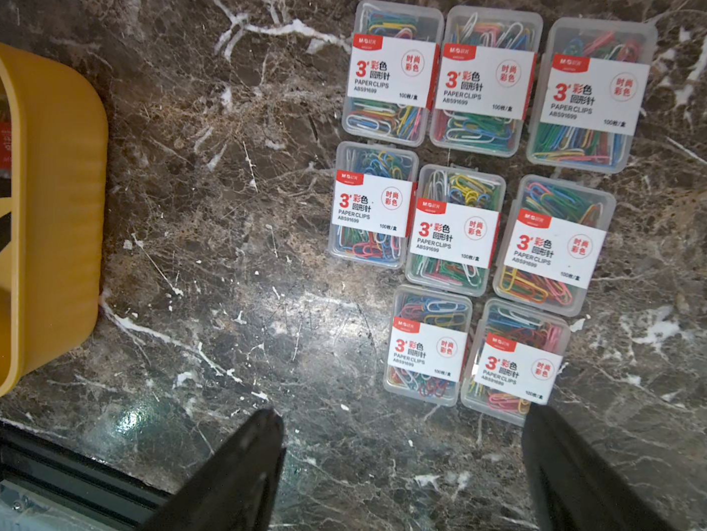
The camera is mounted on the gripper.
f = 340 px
[request] How far must the end effector move forward until its tips are level with the paper clips (centimeters)?
[reply] 11.8 centimeters
[request] Tell me whether the paper clips is left or right of the end effector.
[reply] Right
